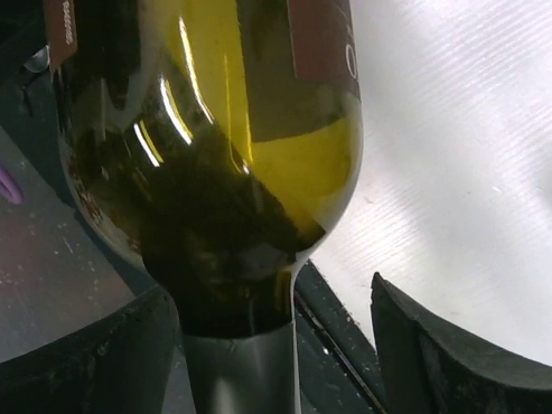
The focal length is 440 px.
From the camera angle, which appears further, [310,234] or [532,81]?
[532,81]

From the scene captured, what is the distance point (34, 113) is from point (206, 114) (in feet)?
1.133

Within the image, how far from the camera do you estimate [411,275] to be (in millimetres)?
311

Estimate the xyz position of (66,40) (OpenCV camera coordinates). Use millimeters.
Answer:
(-41, -32, 88)

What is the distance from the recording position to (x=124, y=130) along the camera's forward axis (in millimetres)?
85

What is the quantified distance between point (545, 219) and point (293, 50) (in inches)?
9.96

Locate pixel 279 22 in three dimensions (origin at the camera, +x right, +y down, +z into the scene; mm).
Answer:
(1, -35, 86)

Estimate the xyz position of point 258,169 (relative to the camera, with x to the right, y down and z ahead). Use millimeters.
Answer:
(-4, -7, 89)

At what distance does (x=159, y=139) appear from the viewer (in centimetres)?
8.5

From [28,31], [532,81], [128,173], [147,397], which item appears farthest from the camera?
[532,81]

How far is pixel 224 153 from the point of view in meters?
0.087

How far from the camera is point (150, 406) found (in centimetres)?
11.3

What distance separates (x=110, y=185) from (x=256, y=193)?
30mm

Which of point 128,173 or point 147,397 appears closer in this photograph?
point 128,173

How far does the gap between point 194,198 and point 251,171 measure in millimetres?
12

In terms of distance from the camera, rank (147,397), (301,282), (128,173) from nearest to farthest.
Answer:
(128,173) → (147,397) → (301,282)

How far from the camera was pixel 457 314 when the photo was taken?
0.309 m

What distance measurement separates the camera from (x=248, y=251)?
0.092 m

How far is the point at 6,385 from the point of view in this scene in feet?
0.214

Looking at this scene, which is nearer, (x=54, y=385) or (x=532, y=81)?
(x=54, y=385)

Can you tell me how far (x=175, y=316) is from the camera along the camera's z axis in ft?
0.448

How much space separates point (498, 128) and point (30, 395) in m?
0.277

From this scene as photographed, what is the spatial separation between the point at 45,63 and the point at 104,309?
0.710ft
